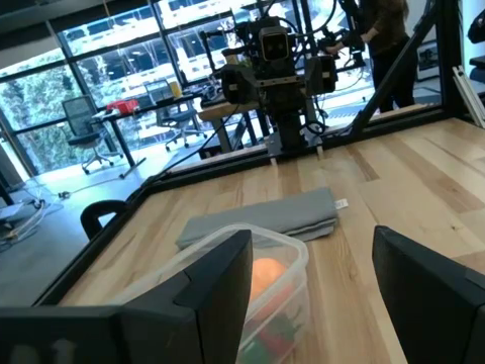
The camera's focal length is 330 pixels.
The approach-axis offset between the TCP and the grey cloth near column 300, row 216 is 33.6 cm.
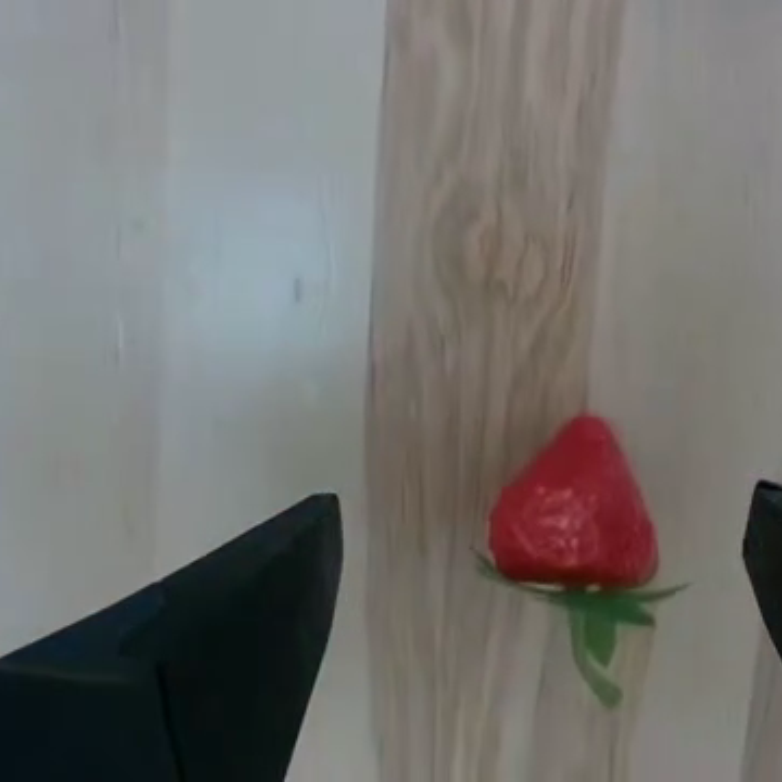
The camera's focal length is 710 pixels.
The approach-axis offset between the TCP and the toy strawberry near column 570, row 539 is 0.9 cm.
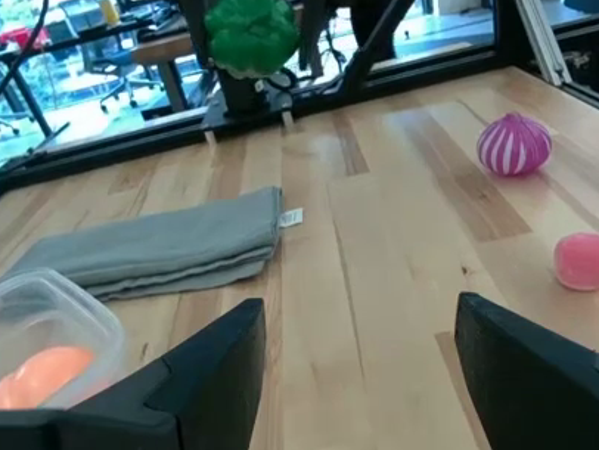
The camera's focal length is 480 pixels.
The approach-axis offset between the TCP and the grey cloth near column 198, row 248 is 26.4 cm.
